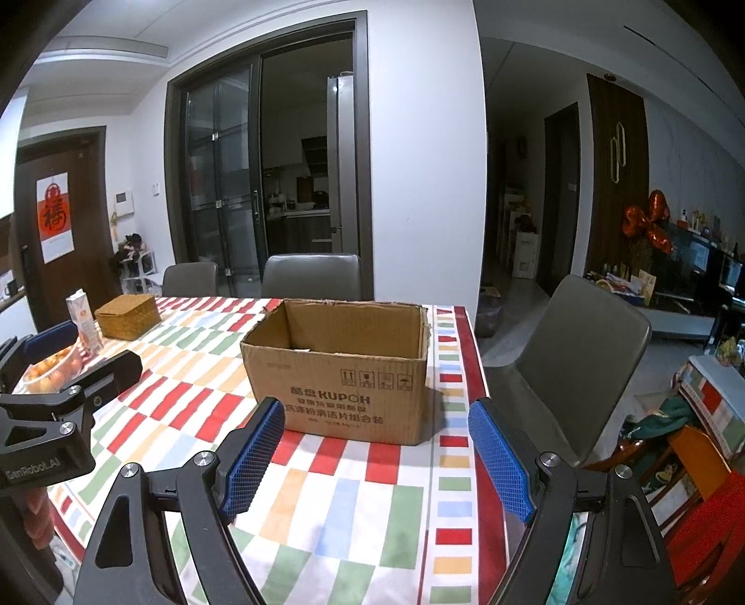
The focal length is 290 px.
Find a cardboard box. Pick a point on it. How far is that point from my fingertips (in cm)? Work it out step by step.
Where the fingertips would meet: pixel (379, 399), depth ≈ 12.9 cm
Cardboard box: pixel (345, 368), depth ≈ 31.5 cm
Forward = object depth - fingertip depth = 31.5 - 12.9 = 18.6 cm
Right of the fingertips ≈ -3.6 cm
Down from the fingertips ≈ 1.7 cm
Straight-line distance = sqrt(forward^2 + right^2 + down^2) = sqrt(18.6^2 + (-3.6)^2 + 1.7^2) = 19.0 cm
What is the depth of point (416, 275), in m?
1.546
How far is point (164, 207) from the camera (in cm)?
160.3
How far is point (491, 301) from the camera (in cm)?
204.3
